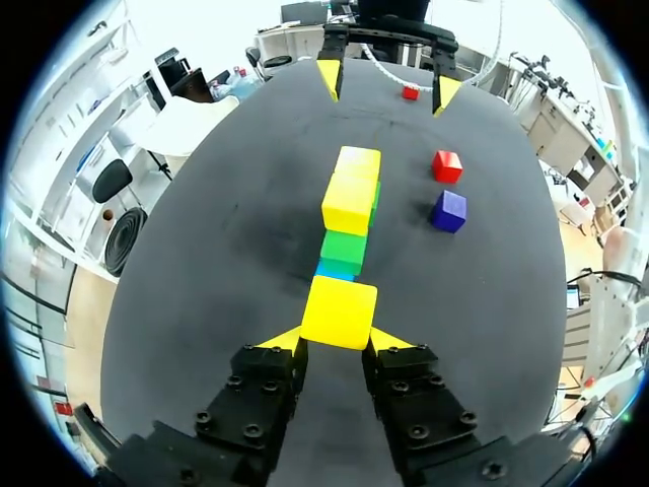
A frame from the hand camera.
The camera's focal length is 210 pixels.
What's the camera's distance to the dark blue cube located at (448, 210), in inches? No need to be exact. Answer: around 8 in
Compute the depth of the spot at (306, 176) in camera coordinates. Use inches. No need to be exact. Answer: around 10 in
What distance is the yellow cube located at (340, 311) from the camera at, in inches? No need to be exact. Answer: around 4 in
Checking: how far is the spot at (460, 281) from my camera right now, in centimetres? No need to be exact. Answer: around 20 cm
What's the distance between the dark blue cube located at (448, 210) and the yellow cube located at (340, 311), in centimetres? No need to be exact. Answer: around 17 cm
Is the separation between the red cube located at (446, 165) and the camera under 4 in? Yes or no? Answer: no
